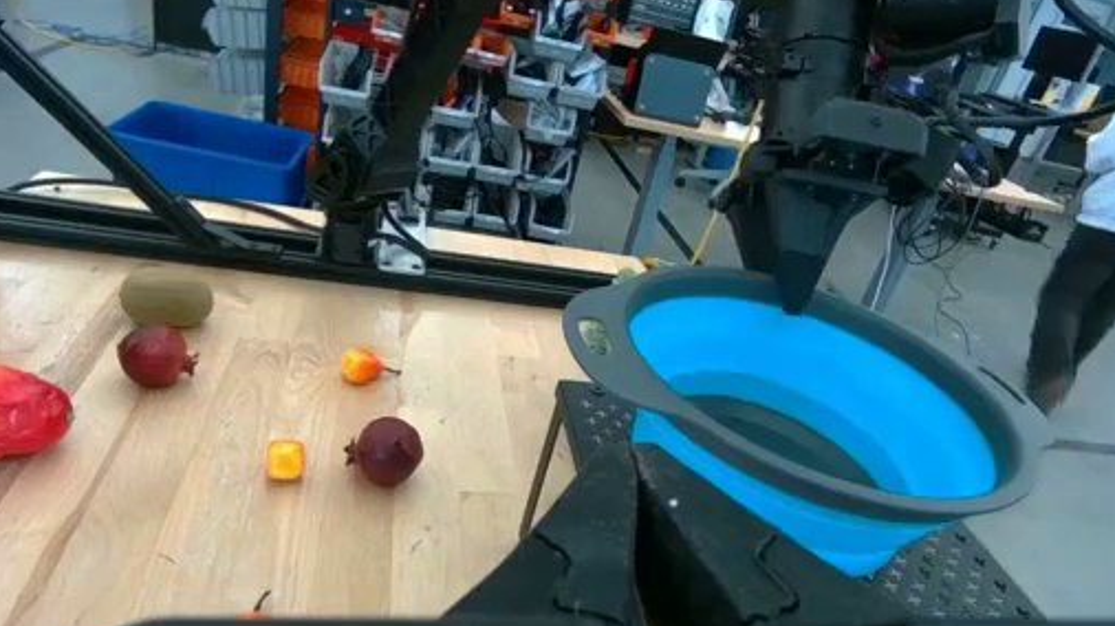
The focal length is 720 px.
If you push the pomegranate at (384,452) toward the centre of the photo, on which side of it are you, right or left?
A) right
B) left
B
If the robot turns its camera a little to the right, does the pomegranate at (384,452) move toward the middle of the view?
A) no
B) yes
A
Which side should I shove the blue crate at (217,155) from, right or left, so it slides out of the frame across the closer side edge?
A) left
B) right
B
